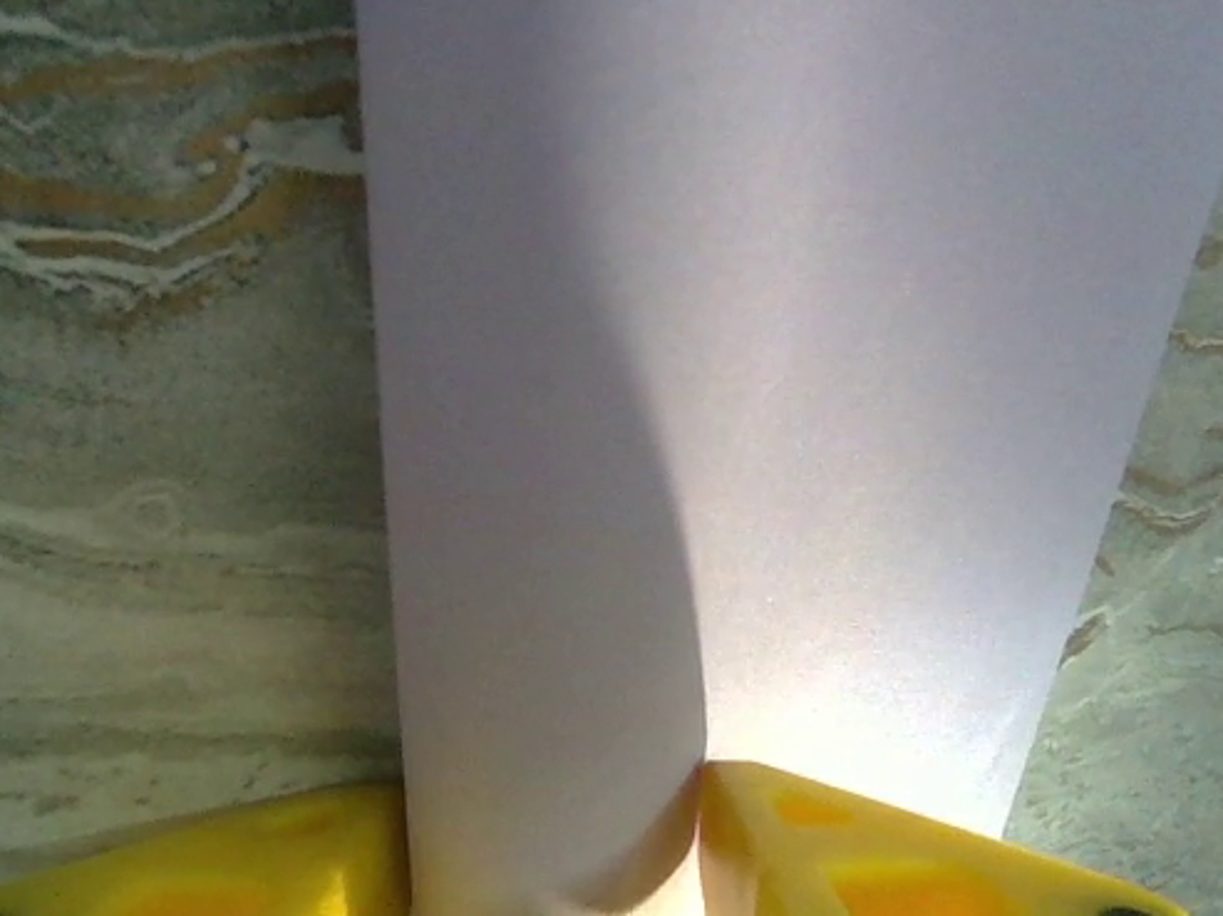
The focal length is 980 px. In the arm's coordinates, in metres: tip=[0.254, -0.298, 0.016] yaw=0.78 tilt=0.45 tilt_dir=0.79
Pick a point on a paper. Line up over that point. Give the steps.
Paper: at (767, 351)
Going straight down, the gripper lands at: (541, 817)
Gap right in the image: about 0.023 m
Gap up in the image: about 0.043 m
Image right, in the arm's axes = (cos(yaw), sin(yaw)) = (cos(0.78), sin(0.78)) = (0.711, 0.703)
Image up, in the arm's axes = (-sin(yaw), cos(yaw)) = (-0.703, 0.711)
Move = gap right * image right + gap up * image up = 0.023 * (0.711, 0.703) + 0.043 * (-0.703, 0.711) = (-0.014, 0.047) m
Target = tip + move = (0.254, -0.298) + (-0.014, 0.047) = (0.240, -0.251) m
Distance to move = sqrt((-0.014)^2 + 0.047^2) = 0.049 m
Lined up to begin with (within 0.02 m)? 0.049 >= 0.02, so no
